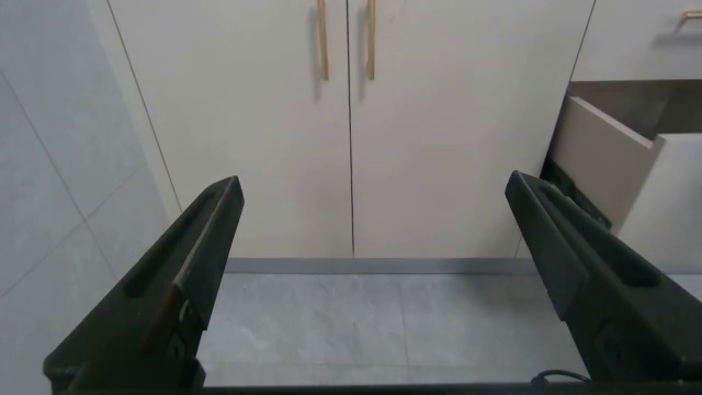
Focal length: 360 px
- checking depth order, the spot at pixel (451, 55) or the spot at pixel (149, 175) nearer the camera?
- The nearer one is the spot at pixel (451, 55).
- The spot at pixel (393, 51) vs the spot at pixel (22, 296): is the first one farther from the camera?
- yes
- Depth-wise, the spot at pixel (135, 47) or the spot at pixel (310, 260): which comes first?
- The spot at pixel (135, 47), it seems.
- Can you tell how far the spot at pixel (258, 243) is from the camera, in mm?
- Roughly 914 millimeters.
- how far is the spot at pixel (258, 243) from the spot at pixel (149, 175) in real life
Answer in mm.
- roughly 297 millimeters
